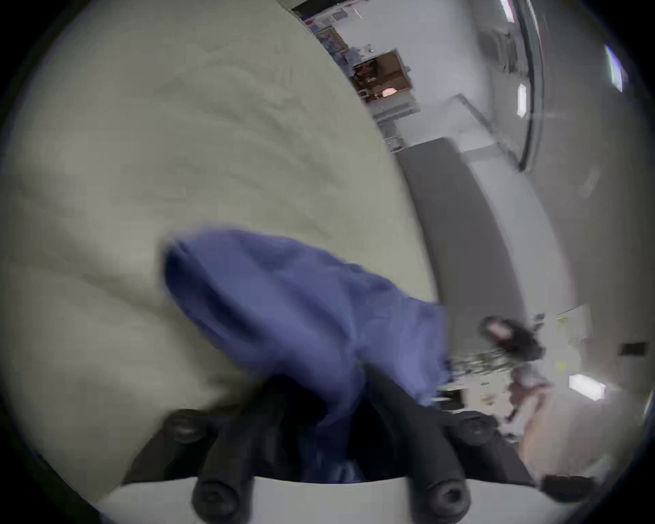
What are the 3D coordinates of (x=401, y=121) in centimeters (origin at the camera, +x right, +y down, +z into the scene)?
(281.7, -540.5, 584.0)

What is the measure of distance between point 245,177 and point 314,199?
0.089 m

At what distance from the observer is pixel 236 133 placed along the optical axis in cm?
12.0

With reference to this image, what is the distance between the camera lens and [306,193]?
190mm

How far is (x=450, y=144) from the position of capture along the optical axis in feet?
3.463

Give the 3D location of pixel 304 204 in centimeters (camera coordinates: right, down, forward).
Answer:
(-2.3, -5.6, 18.3)

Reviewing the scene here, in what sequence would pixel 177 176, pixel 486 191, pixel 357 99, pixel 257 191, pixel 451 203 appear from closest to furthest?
pixel 177 176, pixel 257 191, pixel 357 99, pixel 451 203, pixel 486 191

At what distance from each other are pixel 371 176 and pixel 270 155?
1.171 feet

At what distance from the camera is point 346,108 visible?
1.553 ft

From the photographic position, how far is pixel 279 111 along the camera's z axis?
6.84 inches

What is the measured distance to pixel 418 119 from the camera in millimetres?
5617

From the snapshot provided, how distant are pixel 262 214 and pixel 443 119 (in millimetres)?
8916

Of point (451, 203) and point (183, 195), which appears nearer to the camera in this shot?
point (183, 195)

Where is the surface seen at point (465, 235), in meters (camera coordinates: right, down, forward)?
(0.739, -0.148, 0.873)

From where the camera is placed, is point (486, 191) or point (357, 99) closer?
point (357, 99)

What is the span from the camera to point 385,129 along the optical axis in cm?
547.2

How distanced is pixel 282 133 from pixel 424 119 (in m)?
8.523

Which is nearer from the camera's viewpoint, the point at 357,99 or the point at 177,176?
the point at 177,176

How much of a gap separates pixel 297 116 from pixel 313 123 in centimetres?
4.2

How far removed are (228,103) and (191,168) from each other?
79 millimetres

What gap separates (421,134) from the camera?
6222 millimetres

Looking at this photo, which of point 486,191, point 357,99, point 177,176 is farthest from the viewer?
point 486,191

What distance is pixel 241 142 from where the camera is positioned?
125 mm
